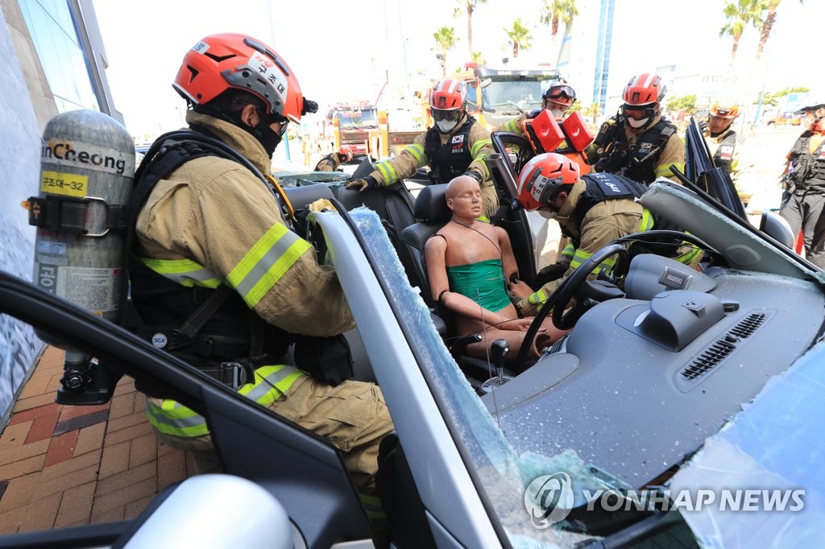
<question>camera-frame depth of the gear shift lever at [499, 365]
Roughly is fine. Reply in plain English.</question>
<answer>From where the picture was taken, the gear shift lever at [499, 365] is about 1379mm away.</answer>
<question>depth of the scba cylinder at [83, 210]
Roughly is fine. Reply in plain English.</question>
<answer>From where the picture was taken, the scba cylinder at [83, 210] is about 1057mm away.</answer>
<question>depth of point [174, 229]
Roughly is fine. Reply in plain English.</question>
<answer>From where the picture was taken, point [174, 229] is about 1087mm away.</answer>
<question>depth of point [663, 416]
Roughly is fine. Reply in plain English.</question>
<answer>From where the picture was taken, point [663, 416] is about 886mm away.</answer>
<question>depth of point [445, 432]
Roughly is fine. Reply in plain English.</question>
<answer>From where the picture was taken, point [445, 432] is about 774mm away.</answer>
